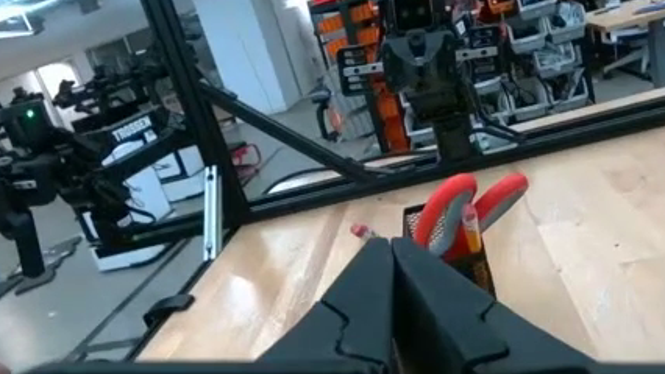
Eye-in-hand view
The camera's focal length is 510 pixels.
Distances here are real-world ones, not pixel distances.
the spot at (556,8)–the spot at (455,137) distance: 1.637 m
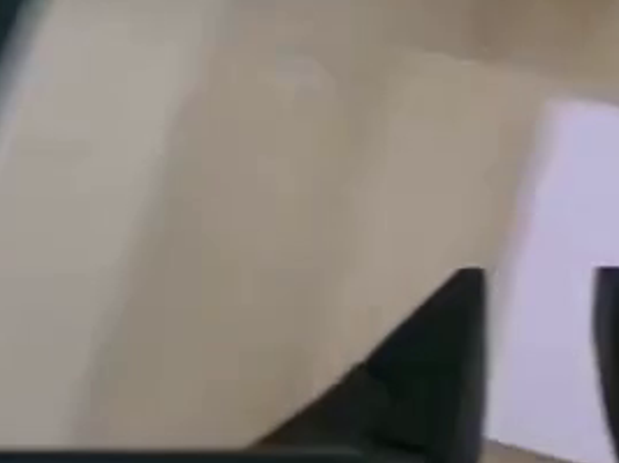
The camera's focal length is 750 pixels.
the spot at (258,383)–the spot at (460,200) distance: 0.059 m
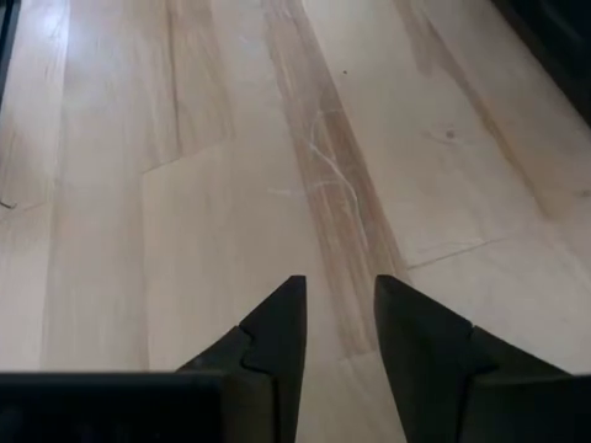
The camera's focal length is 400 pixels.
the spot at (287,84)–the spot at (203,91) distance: 0.042 m
